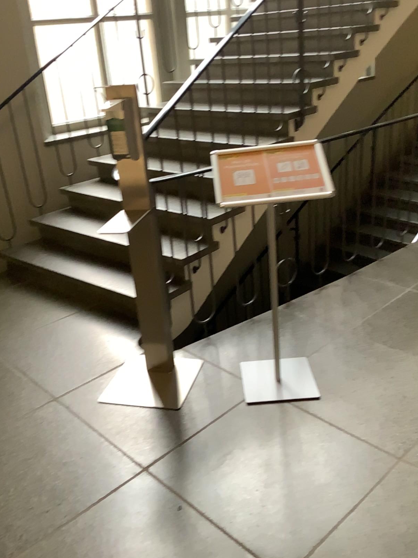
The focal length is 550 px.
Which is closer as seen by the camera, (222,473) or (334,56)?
(222,473)

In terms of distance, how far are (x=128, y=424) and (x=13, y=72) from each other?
3.08 metres

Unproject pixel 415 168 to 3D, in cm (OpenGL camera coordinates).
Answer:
(147, 79, -391)

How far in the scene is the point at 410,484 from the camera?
194 cm

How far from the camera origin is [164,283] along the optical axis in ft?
9.63

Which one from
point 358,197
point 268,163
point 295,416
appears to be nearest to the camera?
point 268,163

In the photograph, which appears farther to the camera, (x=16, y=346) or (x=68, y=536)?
(x=16, y=346)

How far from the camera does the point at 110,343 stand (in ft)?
10.0

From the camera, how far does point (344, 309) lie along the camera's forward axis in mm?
3189

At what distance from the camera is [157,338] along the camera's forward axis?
2.62m

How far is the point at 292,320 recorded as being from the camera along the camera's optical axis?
3.12 meters

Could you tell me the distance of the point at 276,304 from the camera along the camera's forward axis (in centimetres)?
326

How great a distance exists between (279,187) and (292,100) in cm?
200

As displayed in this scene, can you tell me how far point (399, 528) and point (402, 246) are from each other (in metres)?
2.54

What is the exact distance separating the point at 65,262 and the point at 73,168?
131 cm

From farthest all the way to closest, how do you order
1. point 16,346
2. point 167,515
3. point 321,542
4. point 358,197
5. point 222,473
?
point 358,197 > point 16,346 > point 222,473 > point 167,515 > point 321,542

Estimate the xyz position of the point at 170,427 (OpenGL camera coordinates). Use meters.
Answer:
(-0.16, -0.62, -2.34)

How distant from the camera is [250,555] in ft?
5.69

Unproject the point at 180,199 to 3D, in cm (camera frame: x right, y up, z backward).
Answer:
(-19, 54, -375)

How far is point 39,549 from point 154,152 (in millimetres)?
3089

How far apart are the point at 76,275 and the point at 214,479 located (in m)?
1.89

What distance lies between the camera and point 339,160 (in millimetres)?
3374

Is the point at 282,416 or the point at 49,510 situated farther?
the point at 282,416
